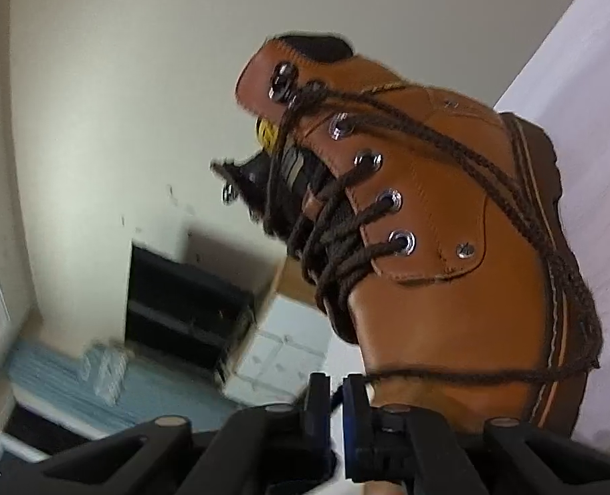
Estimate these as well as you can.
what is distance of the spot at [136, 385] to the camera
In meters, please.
3.547 m

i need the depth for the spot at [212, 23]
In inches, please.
73.0 in

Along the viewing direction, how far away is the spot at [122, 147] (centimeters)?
237.9 cm

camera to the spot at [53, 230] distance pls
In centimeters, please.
293.0 cm

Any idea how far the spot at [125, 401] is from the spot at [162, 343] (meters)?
0.634 m

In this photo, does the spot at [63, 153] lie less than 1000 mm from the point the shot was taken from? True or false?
false

